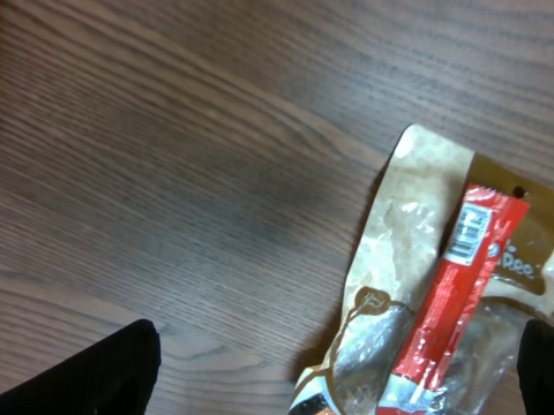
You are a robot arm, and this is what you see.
Would the barcode mostly fit inside a crop of the image's right half?

yes

If the robot turns its camera a little to the left, does the barcode move toward the middle of the view?

no

If the gripper moved left, as seen from its wrist camera, would that carry it toward the snack pouch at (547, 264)?

no

For the snack pouch to be deleted by the crop, which half of the frame should be trimmed off, right or left?

right

